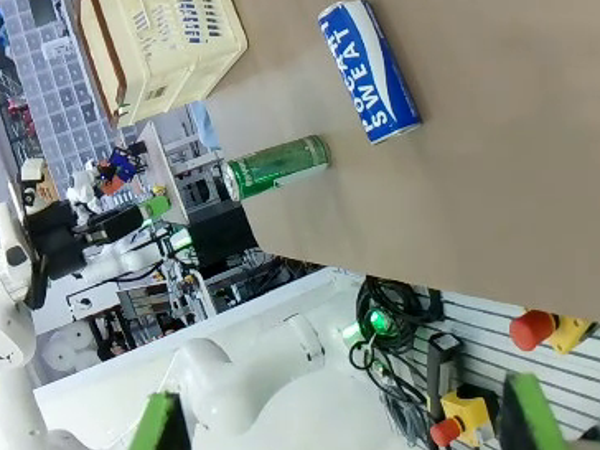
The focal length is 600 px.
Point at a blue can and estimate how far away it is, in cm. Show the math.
Location: (368, 75)
Edge pixels: (339, 2), (397, 134)
Apparent size = sqrt((397 - 339)^2 + (134 - 2)^2) = 144 px
Physical size: about 12.9 cm
Distance = focal length * physical size / apparent size = 600 * 12.9 / 144 = 53.8 cm
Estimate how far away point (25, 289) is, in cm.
66.3
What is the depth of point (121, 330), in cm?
423.1
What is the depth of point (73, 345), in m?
4.150
